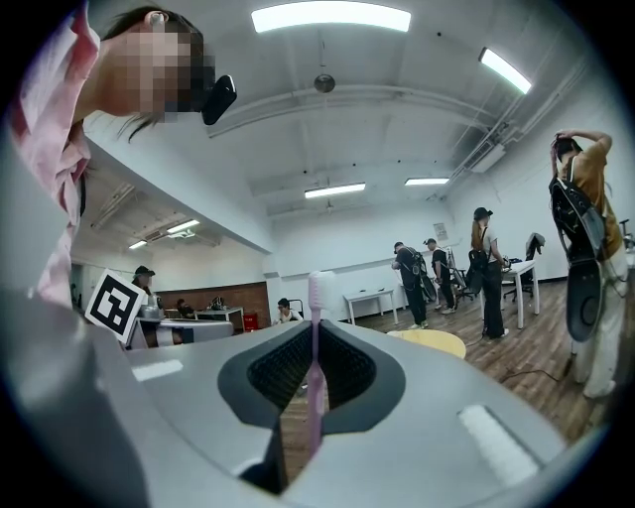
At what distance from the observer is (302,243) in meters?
4.05

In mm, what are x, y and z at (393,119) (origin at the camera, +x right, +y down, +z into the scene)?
(1232, -2148, 1828)

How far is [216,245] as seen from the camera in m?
4.29

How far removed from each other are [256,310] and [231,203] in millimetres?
2933

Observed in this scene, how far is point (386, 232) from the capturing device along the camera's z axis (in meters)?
3.92

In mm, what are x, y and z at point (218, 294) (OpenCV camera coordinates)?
(-3018, 1314, 4012)

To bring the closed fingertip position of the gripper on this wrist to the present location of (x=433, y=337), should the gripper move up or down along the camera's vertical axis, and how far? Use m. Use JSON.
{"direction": "down", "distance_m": 0.470}

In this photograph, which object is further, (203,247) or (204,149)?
(203,247)

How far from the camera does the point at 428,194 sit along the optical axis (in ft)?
12.58

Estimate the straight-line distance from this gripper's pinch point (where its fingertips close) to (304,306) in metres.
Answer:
3.91

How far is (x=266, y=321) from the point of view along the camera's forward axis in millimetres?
3763

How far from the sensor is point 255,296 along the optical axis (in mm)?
3936

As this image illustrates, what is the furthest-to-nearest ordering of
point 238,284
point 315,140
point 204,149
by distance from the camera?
point 238,284
point 315,140
point 204,149

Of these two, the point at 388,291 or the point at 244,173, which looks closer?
the point at 244,173

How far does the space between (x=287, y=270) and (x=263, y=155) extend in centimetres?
274.6

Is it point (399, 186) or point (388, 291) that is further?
point (399, 186)

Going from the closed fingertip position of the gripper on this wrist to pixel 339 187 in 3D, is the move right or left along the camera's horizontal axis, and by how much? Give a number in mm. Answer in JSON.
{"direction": "right", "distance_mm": 411}

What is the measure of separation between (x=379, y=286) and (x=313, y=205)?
2732 mm

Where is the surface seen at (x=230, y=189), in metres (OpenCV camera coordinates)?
(-1.444, -1.032, 2.188)

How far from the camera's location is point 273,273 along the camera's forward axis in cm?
370.4

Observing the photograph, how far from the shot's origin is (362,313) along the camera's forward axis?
11.850 ft

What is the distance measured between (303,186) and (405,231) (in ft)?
9.89

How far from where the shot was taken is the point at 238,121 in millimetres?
1524

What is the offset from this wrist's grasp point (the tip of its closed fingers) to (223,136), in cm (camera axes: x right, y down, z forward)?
(-141.0, -178.3, 161.0)

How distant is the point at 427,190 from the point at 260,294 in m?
5.62

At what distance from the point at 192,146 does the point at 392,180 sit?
3.98 meters

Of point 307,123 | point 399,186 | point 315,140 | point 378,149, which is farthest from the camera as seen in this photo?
point 399,186
